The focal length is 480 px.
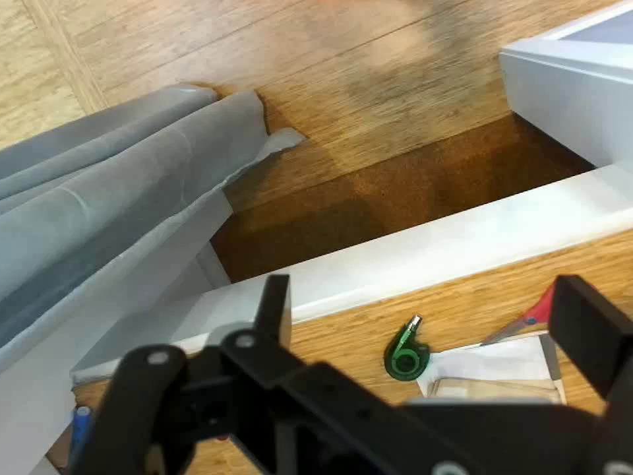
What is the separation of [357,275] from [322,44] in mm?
794

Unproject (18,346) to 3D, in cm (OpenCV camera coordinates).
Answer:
(-22.0, 8.1, 36.4)

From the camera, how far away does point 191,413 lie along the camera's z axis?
112mm

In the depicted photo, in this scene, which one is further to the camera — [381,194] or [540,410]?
[381,194]

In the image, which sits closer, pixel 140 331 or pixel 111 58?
pixel 140 331

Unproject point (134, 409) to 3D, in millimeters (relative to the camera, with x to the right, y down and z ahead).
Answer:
(-34, 33, 92)

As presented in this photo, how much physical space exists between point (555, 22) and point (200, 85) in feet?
2.848

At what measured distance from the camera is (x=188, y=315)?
0.710 meters

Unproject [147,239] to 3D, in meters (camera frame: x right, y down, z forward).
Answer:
(-0.181, 0.002, 0.525)

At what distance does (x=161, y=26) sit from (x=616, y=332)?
4.319 ft

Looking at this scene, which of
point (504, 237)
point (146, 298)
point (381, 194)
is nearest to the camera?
point (504, 237)

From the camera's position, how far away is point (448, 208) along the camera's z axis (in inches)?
51.34

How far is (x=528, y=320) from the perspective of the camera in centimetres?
52.2

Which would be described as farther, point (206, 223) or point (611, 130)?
point (206, 223)

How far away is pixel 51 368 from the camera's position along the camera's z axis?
2.160ft

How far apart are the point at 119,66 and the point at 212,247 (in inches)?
21.58

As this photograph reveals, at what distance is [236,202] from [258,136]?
0.986 ft

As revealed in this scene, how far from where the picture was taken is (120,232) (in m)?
0.527

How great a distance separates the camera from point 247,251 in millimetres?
1457

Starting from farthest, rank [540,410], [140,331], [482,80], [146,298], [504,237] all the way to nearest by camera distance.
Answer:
[482,80]
[146,298]
[140,331]
[504,237]
[540,410]

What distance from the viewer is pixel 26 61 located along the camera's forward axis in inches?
51.56

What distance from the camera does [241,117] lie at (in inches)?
41.29

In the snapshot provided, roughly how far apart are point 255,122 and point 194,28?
0.303m
